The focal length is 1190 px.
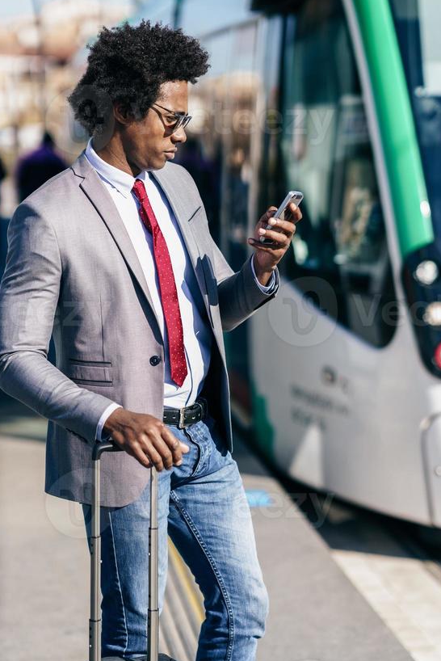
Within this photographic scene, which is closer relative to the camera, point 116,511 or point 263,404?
point 116,511

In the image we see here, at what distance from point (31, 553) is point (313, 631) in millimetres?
1400

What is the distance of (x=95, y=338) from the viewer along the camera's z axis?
253 centimetres

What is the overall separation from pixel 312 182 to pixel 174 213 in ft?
11.0

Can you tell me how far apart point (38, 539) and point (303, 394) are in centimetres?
153

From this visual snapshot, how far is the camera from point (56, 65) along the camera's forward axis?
96.4 ft

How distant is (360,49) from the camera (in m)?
5.34

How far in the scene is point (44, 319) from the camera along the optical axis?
2.45 m

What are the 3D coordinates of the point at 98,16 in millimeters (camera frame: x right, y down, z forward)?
(-1887, -4871, 18474)

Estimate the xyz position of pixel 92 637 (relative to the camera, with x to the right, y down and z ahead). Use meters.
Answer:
(-0.25, 0.59, 2.31)

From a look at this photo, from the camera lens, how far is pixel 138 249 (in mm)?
2626

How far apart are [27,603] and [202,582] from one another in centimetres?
188

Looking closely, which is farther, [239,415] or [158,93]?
[239,415]

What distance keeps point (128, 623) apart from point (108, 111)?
112 cm

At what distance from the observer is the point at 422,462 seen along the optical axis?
5132mm

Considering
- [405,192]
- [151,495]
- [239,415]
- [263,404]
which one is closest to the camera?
[151,495]

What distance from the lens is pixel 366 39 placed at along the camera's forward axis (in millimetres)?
5303

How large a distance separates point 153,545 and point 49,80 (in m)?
31.8

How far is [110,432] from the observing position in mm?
2314

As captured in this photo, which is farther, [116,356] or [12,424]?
[12,424]

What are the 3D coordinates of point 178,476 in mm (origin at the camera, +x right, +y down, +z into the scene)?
(-93, 326, 2669)

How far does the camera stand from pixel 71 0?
21116mm

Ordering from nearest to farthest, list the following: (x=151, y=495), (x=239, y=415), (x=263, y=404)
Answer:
(x=151, y=495)
(x=263, y=404)
(x=239, y=415)
